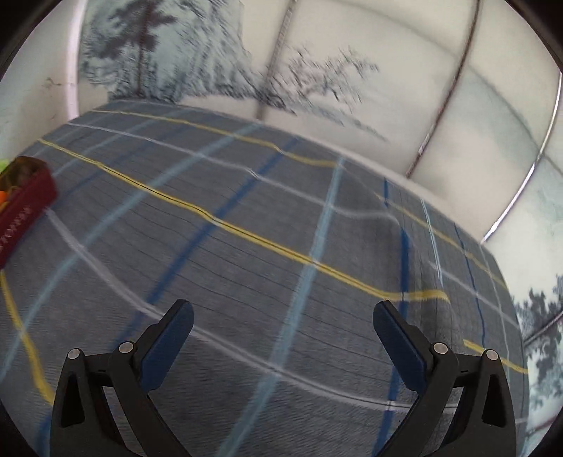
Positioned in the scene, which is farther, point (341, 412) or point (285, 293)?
point (285, 293)

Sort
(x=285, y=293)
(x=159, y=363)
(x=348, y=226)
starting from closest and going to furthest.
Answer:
(x=159, y=363) < (x=285, y=293) < (x=348, y=226)

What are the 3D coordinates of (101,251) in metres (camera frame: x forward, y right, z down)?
(0.149, -0.167, 0.014)

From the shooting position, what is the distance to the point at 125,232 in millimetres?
170

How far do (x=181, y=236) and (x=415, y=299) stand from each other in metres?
0.23

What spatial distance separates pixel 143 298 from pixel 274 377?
11.2cm

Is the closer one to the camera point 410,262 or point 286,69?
point 410,262

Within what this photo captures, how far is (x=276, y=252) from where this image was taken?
0.20 metres

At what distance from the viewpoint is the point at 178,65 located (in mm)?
473

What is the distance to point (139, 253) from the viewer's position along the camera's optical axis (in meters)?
0.16

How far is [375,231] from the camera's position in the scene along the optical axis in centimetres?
24.1

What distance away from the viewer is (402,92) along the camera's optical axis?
0.42m

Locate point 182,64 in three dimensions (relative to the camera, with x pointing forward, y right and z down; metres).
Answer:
(0.473, -0.320, -0.551)

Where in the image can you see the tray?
(25, 204)

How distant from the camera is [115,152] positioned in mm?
259

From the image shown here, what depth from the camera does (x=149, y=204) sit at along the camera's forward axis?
202 mm

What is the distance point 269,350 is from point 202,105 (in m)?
0.71

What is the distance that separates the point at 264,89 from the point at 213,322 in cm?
62.5
